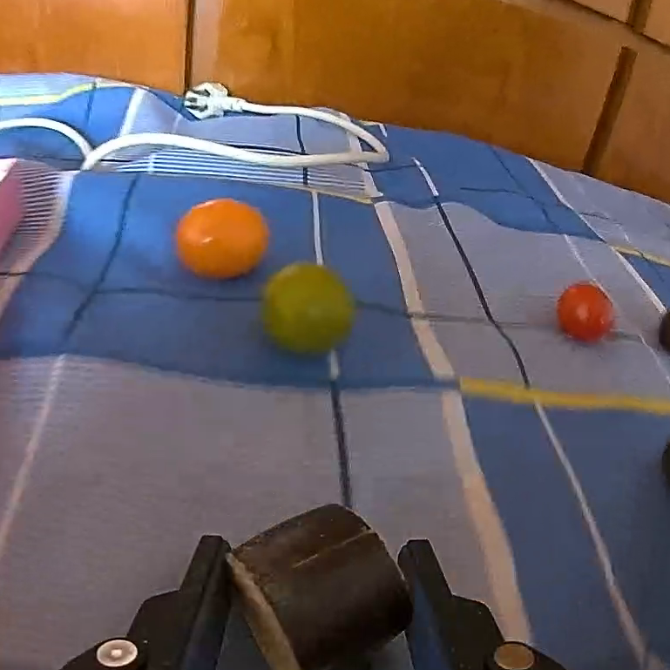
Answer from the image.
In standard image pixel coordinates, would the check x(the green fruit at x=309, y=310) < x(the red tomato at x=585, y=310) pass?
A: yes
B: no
A
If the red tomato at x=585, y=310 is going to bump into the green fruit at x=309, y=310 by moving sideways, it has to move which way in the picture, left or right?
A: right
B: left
B
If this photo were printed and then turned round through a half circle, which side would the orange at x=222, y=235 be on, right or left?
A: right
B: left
A
